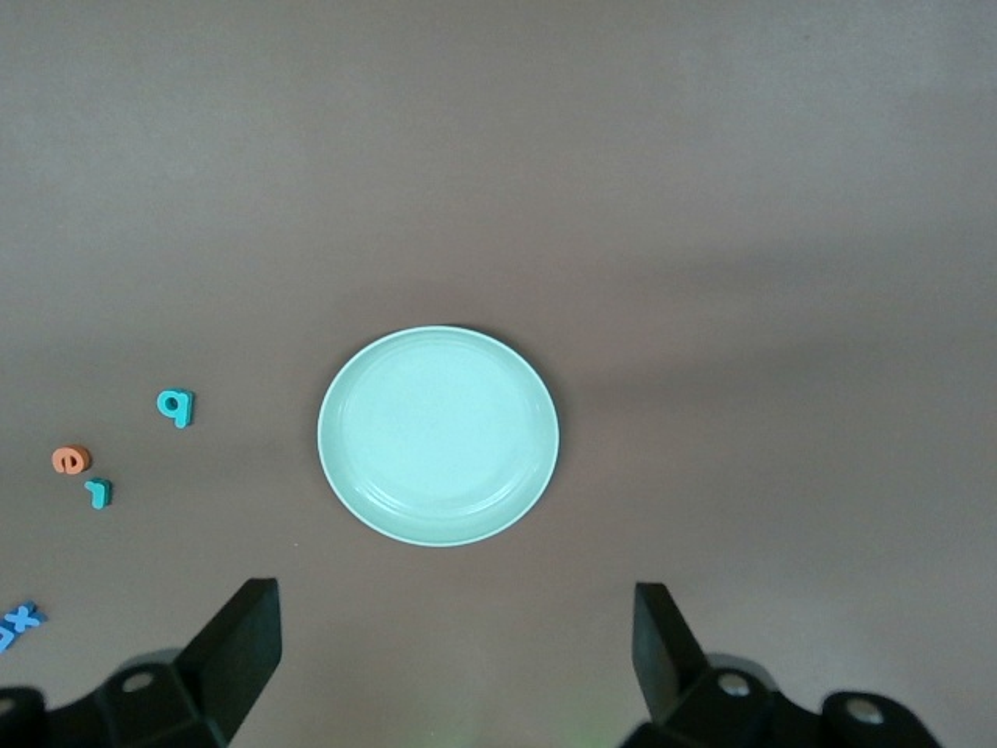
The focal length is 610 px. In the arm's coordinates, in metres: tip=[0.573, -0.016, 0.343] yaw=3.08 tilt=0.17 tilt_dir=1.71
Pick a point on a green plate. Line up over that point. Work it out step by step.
Green plate: at (438, 435)
Spot straight below the gripper: (469, 336)
Gap right in the picture ≈ -0.028 m
Gap up in the picture ≈ -0.092 m
Picture right, in the arm's axes = (cos(yaw), sin(yaw)) = (cos(3.08), sin(3.08)) = (-0.998, 0.062)
Picture up, in the arm's axes = (-sin(yaw), cos(yaw)) = (-0.062, -0.998)
Move = gap right × picture right + gap up × picture up = -0.028 × (-0.998, 0.062) + (-0.092) × (-0.062, -0.998) = (0.034, 0.090) m
New position = tip + move = (0.573, -0.016) + (0.034, 0.090) = (0.607, 0.074) m
Distance to move = √(0.034² + 0.090²) = 0.096 m
Already lined up (within 0.02 m)? 0.096 ≥ 0.02, so no
